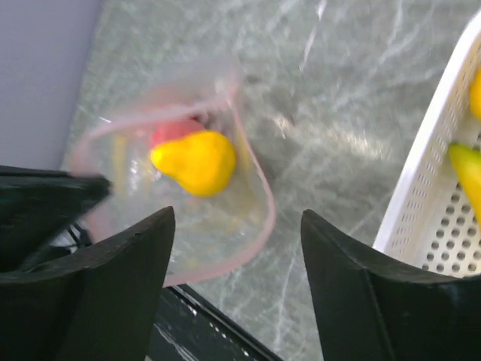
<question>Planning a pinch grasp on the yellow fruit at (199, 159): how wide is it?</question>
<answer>0.079 m</answer>
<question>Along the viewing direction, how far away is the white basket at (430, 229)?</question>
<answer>0.279 m</answer>
